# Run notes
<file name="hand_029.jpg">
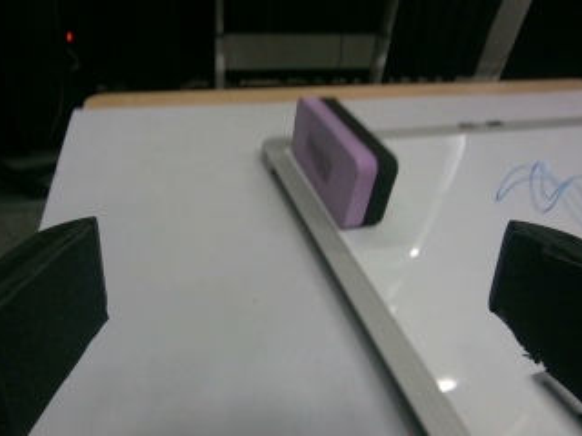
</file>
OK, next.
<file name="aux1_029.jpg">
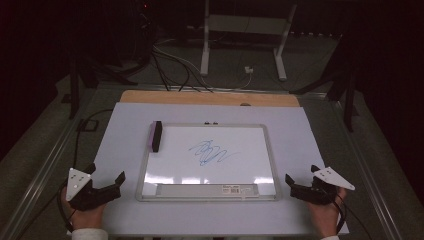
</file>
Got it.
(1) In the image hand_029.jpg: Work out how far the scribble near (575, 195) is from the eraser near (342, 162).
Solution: About 20.9 centimetres, straight-line.
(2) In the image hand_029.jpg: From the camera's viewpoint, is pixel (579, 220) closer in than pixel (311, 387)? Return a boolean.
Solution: False
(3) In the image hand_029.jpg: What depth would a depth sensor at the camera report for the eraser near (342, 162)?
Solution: It's about 24.5 centimetres away.
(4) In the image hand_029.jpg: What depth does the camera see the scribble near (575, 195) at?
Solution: Estimated at 32.7 centimetres.
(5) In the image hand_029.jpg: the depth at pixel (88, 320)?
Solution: The camera is 7.8 centimetres from pixel (88, 320).
